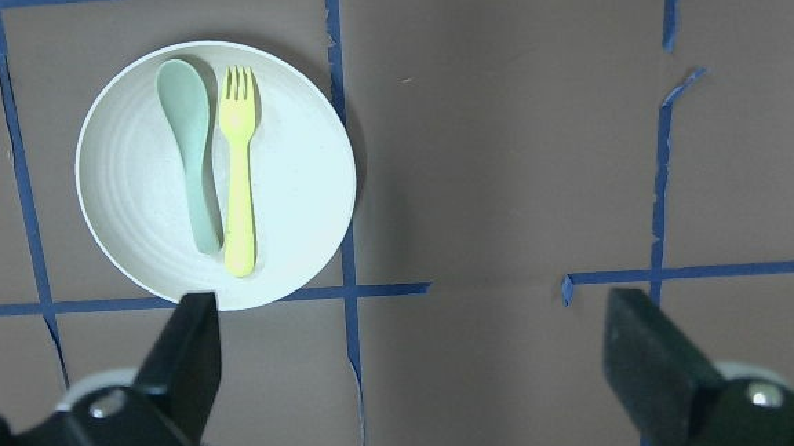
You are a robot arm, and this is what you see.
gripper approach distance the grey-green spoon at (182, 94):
0.302 metres
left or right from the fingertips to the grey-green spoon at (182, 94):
left
